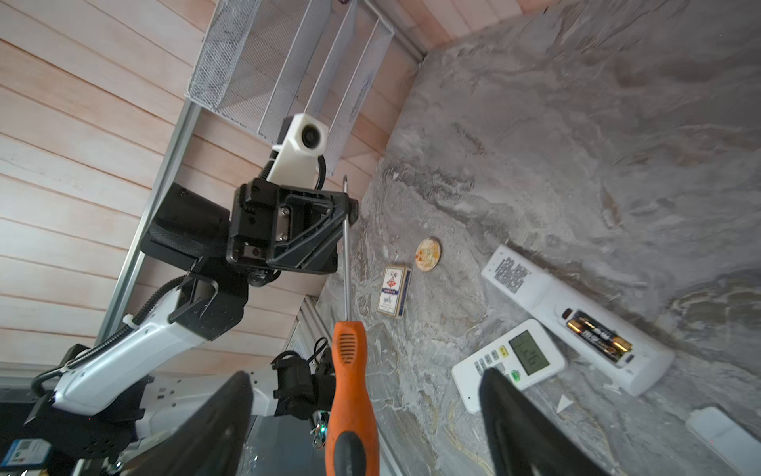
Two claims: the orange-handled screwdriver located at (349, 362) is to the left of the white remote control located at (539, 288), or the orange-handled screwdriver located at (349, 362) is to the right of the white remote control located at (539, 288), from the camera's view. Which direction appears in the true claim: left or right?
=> Left
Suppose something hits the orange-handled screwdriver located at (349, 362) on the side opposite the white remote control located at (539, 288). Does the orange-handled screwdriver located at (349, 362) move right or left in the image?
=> Right
